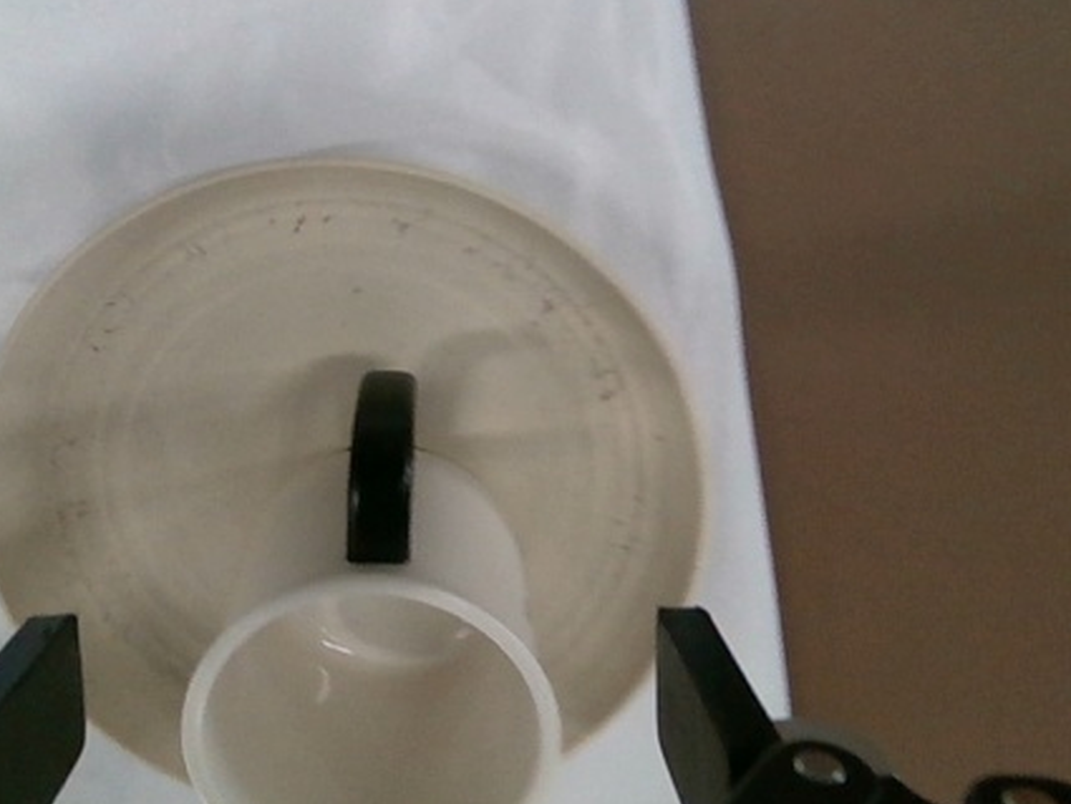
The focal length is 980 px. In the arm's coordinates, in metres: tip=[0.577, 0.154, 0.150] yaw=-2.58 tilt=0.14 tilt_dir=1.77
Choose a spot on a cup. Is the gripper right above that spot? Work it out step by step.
Cup: at (369, 709)
Spot straight below the gripper: (409, 401)
Gap right in the image: about -0.018 m
Gap up in the image: about -0.126 m
Image right, in the arm's axes = (cos(yaw), sin(yaw)) = (cos(-2.58), sin(-2.58)) = (-0.846, -0.533)
Image up, in the arm's axes = (-sin(yaw), cos(yaw)) = (0.533, -0.846)
Move = gap right * image right + gap up * image up = -0.018 * (-0.846, -0.533) + (-0.126) * (0.533, -0.846) = (-0.052, 0.116) m
Goal = tip + move = (0.577, 0.154) + (-0.052, 0.116) = (0.525, 0.270) m
Length of the move = sqrt((-0.052)^2 + 0.116^2) = 0.127 m
Lined up (within 0.02 m)? 0.127 >= 0.02, so no
